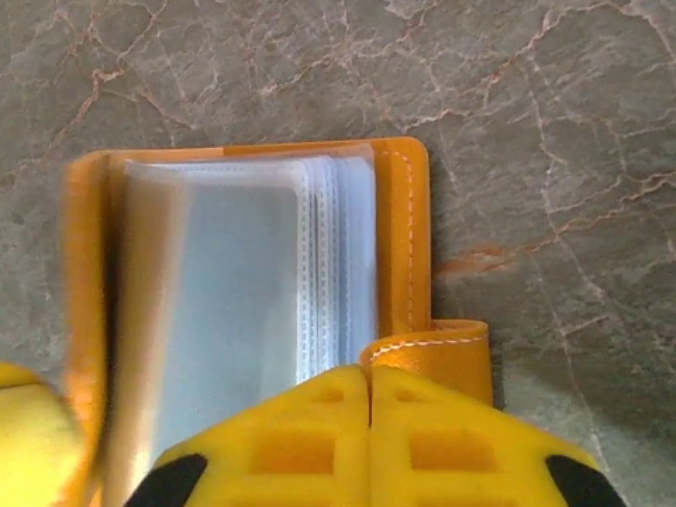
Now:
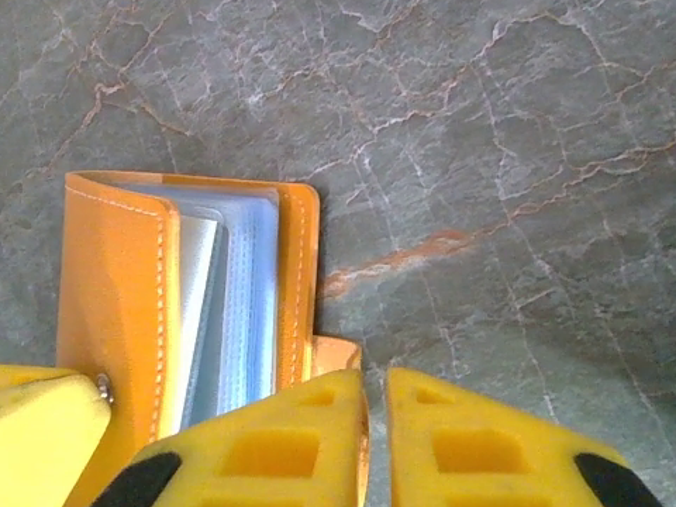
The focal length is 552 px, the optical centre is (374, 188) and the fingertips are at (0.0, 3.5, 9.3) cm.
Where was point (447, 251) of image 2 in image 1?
[483, 268]
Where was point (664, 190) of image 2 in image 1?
out of view
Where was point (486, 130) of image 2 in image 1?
[532, 133]
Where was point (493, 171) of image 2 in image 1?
[539, 180]
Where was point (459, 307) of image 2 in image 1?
[496, 331]
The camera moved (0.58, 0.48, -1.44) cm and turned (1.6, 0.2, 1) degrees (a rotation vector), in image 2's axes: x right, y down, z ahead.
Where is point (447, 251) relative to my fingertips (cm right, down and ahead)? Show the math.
Same point in image 1: (483, 268)
Lens distortion: small
Corrected for the turn = (483, 268) rotated by (-1.6, -0.2, -1) degrees = (483, 282)
Parallax in x = 483 - 447 = 36 px
Pixels from centre = 483 - 374 = 109 px
Depth = (focal length × move right - pixels from centre × move ahead) / parallax = (552 × 0.58 - 109 × (-1.44)) / 36 = (320.16 - (-156.96)) / 36 = 477.12 / 36 = 13.3 cm
Right of the camera = (x - centre x) × depth / focal length = (447 - 374) × 13.3 / 552 = 1.8 cm
Down from the camera = (y - centre y) × depth / focal length = (251 - 188) × 13.3 / 552 = 1.5 cm
Offset = (right, down, depth) - fingertips = (1.8, 1.5, 13.3) - (0.0, 3.5, 9.3) = (1.8, -2.0, 4.0) cm
Between the fingers? no
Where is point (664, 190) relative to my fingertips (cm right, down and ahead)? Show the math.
Same point in image 1: out of view, so can't triangulate
Estimated depth ≈ 10.9 cm
Right of the camera = (x - centre x) × depth / focal length = (664 - 374) × 10.9 / 552 = 5.7 cm
Down from the camera = (y - centre y) × depth / focal length = (190 - 188) × 10.9 / 552 = 0.0 cm
Offset = (right, down, depth) - fingertips = (5.7, 0.0, 10.9) - (0.0, 3.5, 9.3) = (5.7, -3.5, 1.6) cm
Between the fingers? no
